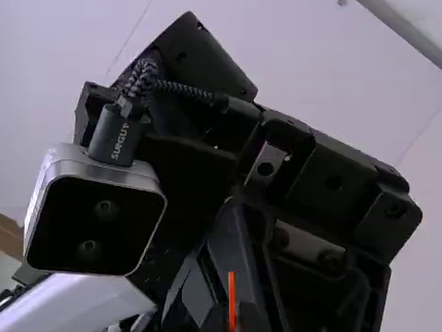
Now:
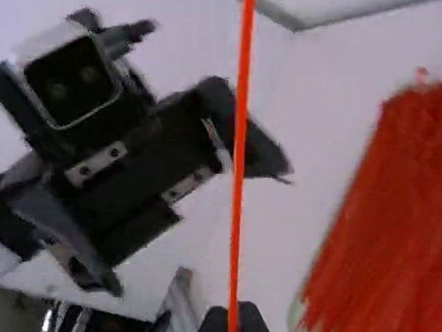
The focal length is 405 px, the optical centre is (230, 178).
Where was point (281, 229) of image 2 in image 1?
[411, 302]
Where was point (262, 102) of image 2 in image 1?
[403, 150]
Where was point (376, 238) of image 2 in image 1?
out of view
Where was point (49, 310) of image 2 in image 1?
hidden
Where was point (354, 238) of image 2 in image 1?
out of view
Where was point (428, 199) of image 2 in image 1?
out of view
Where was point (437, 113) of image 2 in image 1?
out of view
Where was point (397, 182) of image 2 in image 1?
out of view
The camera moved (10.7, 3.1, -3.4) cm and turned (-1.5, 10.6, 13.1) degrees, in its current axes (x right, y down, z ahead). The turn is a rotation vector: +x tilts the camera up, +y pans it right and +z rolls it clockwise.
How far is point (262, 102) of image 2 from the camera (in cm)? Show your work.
Match in image 1: (403, 150)
Lens distortion: small
With the camera's turn undone = (403, 150) rotated by (1.5, -10.6, -13.1) degrees = (310, 113)
Parallax in x = 310 - 262 = 48 px
Pixels from centre = 310 - 230 = 80 px
Depth = (focal length × move right - pixels from centre × move ahead) / parallax = (405 × 10.7 - 80 × (-3.4)) / 48 = (4333.5 - (-272)) / 48 = 4605.5 / 48 = 95.9 cm
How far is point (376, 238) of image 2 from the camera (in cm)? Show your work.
Match in image 1: out of view, so can't triangulate
Depth ≈ 48.1 cm
